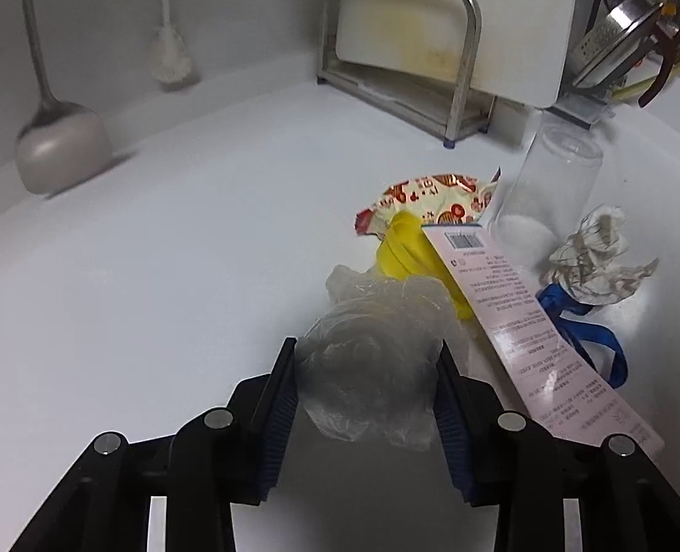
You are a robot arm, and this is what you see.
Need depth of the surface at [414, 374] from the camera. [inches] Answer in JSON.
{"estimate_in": 4.4}

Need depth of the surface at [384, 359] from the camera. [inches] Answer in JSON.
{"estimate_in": 4.4}

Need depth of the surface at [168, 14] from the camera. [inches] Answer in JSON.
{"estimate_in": 11.1}

